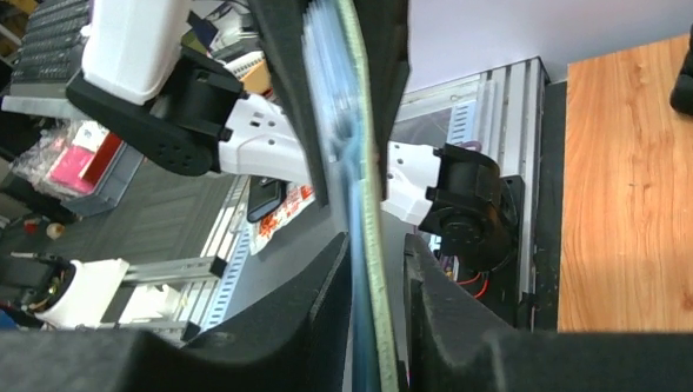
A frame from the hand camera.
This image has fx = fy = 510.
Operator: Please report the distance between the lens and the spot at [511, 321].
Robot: 496 mm
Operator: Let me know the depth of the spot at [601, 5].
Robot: 596 mm
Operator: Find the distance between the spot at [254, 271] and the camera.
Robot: 791 mm
